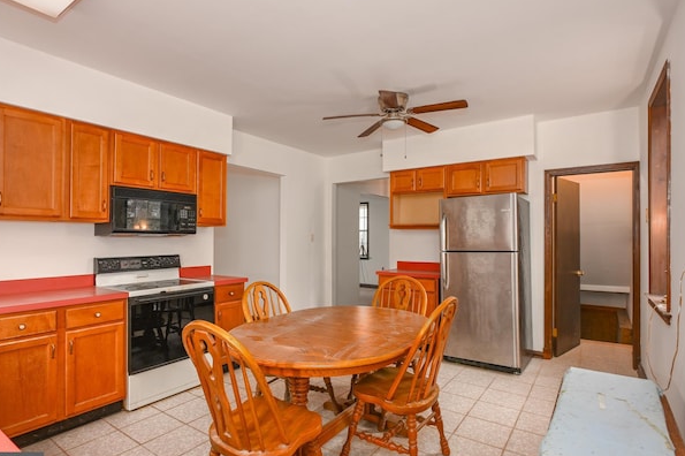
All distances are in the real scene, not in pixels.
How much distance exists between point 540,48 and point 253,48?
190cm

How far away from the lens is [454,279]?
13.0 feet

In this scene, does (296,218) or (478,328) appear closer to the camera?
(478,328)

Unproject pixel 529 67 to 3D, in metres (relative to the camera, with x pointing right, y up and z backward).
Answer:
(1.36, 1.17, -2.90)

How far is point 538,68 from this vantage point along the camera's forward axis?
2.92 metres

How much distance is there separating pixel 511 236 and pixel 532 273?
82cm

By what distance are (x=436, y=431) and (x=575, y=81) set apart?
2.84 m

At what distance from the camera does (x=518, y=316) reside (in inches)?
145

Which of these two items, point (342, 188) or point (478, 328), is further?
point (342, 188)

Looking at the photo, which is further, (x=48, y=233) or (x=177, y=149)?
(x=177, y=149)

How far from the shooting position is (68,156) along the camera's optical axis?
2.77 metres

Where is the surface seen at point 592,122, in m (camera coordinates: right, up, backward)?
(2.49, 1.05, -3.98)

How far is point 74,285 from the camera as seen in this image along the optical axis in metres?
2.99

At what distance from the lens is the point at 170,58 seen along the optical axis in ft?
8.91

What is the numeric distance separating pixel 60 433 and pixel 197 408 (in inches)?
33.2

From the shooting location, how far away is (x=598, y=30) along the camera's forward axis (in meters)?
2.41

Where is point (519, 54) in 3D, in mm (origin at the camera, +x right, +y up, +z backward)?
(1203, 1177, -2705)

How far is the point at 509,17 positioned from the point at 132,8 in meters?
2.11

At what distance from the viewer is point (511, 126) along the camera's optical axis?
403cm

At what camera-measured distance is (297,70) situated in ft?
9.56

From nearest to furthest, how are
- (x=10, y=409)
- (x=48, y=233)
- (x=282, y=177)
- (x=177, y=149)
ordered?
(x=10, y=409)
(x=48, y=233)
(x=177, y=149)
(x=282, y=177)

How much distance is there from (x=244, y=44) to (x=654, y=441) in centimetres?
284

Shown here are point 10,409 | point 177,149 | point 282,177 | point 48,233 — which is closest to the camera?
point 10,409
